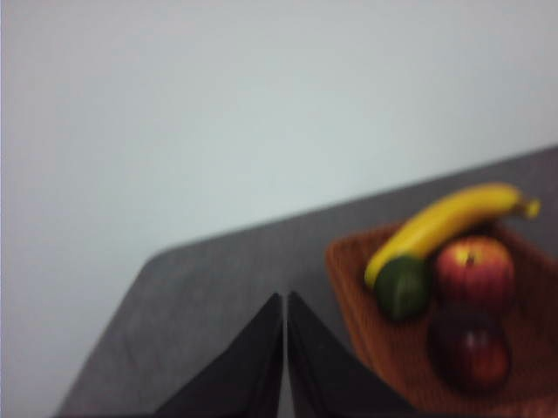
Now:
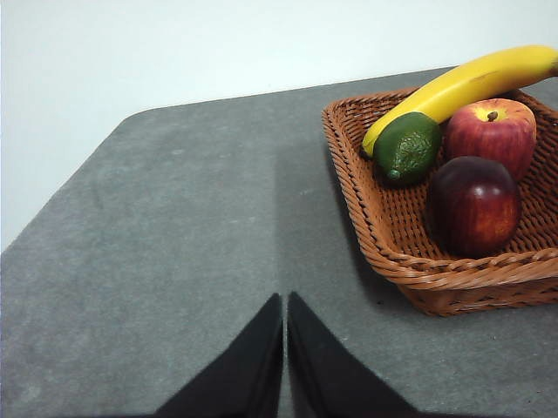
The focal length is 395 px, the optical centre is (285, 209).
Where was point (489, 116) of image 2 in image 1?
[468, 261]
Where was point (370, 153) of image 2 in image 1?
[372, 288]
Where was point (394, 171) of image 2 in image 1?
[394, 312]
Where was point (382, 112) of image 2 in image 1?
[377, 246]
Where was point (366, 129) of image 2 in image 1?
[365, 263]
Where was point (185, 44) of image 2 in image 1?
[197, 191]
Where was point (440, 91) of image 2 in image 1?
[424, 228]
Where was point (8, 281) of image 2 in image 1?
out of view
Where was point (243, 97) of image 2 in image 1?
[251, 227]
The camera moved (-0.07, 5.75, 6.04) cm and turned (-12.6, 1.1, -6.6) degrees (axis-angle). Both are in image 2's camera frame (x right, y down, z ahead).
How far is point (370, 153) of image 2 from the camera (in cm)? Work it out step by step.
Same point in image 1: (372, 288)
Lens distortion: small
Without the rotation = (372, 288) rotated by (12.6, -1.1, 6.6) degrees = (358, 209)
Parallax in y = 209 - 153 = 56 px
Pixels from centre = 209 - 209 = 0 px
Depth = (focal length × move down - pixels from centre × move ahead) / parallax = (395 × 5.75 - 0 × 6.04) / 56 = (2271.25 - 0) / 56 = 2271.25 / 56 = 40.6 cm
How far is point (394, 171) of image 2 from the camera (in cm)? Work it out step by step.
Same point in image 1: (394, 312)
Lens distortion: small
Without the rotation = (394, 312) rotated by (12.6, -1.1, 6.6) degrees = (375, 234)
Parallax in y = 234 - 171 = 63 px
Pixels from centre = 234 - 209 = 25 px
Depth = (focal length × move down - pixels from centre × move ahead) / parallax = (395 × 5.75 - 25 × 6.04) / 63 = (2271.25 - 151) / 63 = 2120.25 / 63 = 33.7 cm
